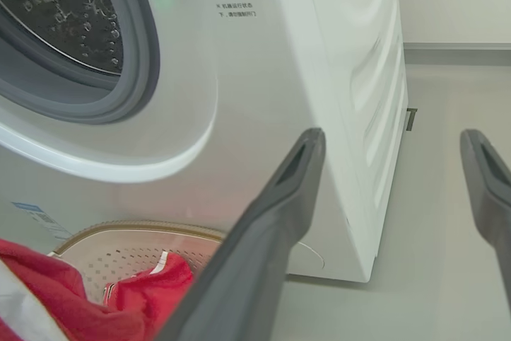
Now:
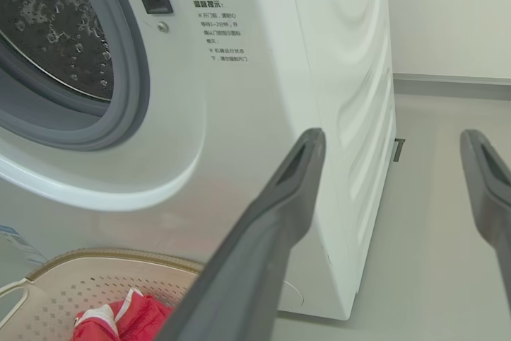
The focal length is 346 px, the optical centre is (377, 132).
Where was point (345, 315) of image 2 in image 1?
[366, 278]
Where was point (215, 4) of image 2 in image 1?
out of view
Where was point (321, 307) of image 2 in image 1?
[341, 270]
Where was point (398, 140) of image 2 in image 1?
[410, 110]
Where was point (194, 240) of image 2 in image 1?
[216, 208]
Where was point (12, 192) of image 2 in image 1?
[33, 170]
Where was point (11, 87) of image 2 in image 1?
[23, 65]
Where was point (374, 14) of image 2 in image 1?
out of view
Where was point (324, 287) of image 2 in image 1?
[342, 251]
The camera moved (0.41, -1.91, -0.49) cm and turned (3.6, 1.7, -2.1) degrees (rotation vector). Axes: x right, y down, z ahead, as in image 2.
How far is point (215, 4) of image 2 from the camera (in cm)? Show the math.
Match in image 1: out of view, so can't triangulate
Depth by eye ≈ 24.0 cm
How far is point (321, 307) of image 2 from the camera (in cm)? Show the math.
Match in image 1: (341, 270)
Lens distortion: small
With the camera's turn undone = (341, 270) rotated by (-3.6, -1.7, 2.1) degrees = (324, 295)
Parallax in y = 295 − 307 = -12 px
Pixels from centre = 295 − 132 = 163 px
Depth = (focal length × move down − pixels from centre × move ahead) / parallax = (346 × (-1.91) − 163 × (-0.49)) / (-12) = (-660.86 − (-79.87)) / (-12) = -580.99 / (-12) = 48.4 cm
